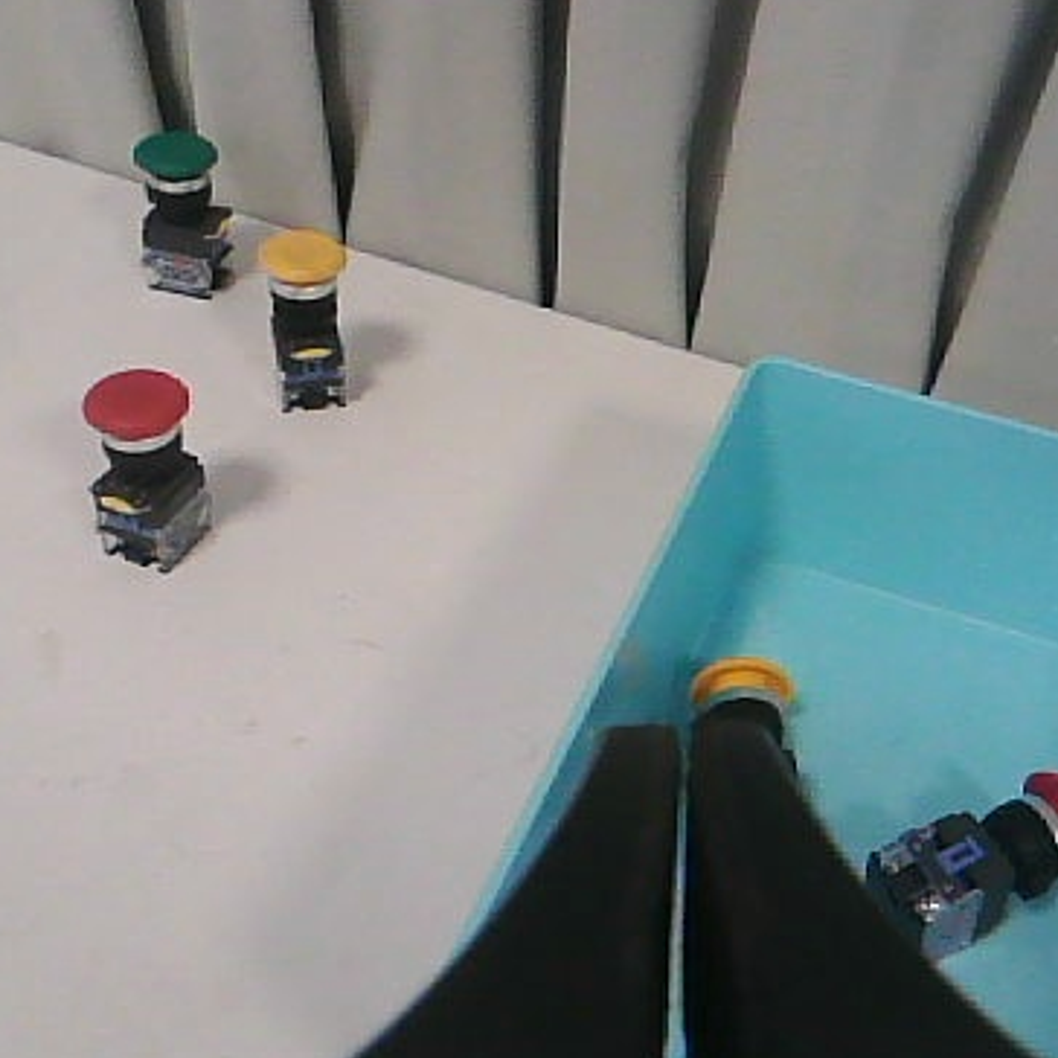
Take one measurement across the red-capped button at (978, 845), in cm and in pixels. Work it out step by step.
Real size ≈ 3.6 cm
Opposite edges: (961, 811), (1010, 909)
Apparent size = √((1010 - 961)² + (909 - 811)²) = 110 px
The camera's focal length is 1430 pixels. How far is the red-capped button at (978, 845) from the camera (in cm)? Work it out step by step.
Distance = focal length × real size / apparent size = 1430 × 3.6 / 110 = 46.8 cm
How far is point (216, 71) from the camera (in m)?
0.736
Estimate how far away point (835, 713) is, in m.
0.569
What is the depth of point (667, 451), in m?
0.689
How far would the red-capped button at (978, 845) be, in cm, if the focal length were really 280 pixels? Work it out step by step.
Distance = focal length × real size / apparent size = 280 × 3.6 / 110 = 9.2 cm
